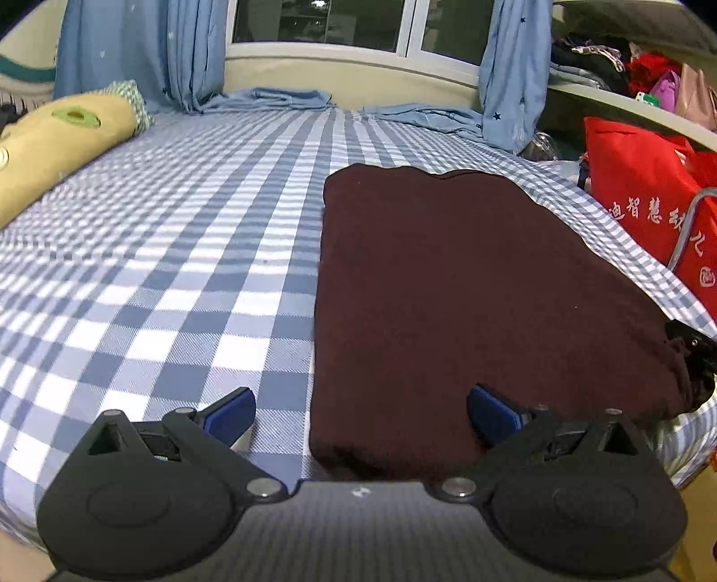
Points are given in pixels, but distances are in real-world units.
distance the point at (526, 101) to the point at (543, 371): 50 inches.
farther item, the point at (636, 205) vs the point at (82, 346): The point at (636, 205).
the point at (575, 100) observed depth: 42 inches.
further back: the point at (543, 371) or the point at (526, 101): The point at (526, 101).
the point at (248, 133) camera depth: 28 inches.
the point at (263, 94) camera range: 42 inches.
